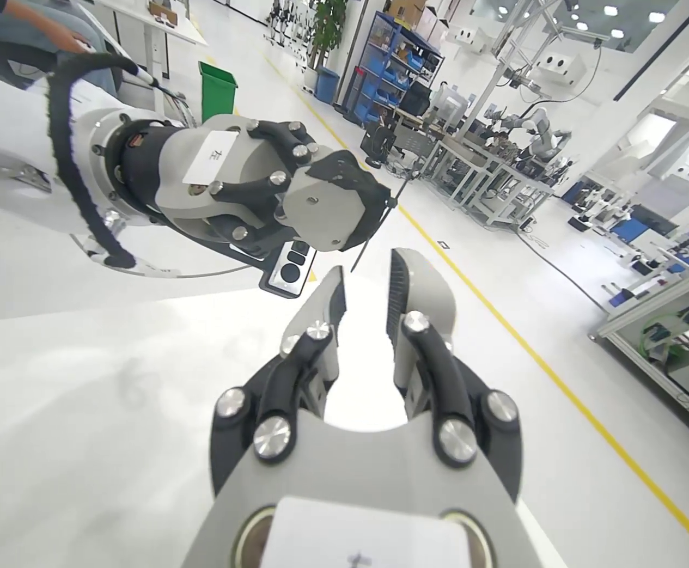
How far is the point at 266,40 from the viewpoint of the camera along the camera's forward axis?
489.5 centimetres

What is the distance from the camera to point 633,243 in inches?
183.04

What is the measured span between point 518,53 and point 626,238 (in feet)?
15.514

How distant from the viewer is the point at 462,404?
0.203 feet

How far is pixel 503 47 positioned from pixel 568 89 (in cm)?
234.6

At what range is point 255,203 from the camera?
12.3 cm

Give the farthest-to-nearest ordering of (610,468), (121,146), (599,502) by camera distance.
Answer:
(610,468) > (599,502) > (121,146)

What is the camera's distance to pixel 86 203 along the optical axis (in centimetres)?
13.6

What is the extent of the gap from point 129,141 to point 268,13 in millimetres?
7432

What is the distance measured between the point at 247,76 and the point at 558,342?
509.9 cm

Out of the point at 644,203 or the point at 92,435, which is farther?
the point at 644,203

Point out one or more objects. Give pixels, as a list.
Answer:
- tie [372, 234]

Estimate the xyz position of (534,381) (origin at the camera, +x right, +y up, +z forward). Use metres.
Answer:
(1.262, -0.640, 1.539)

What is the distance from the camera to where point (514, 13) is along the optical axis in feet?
8.429

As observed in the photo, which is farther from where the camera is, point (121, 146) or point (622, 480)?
point (622, 480)

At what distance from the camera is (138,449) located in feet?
0.934

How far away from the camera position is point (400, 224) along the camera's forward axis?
94.70 inches

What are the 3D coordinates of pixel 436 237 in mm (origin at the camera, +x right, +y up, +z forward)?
(1003, 507, 2507)
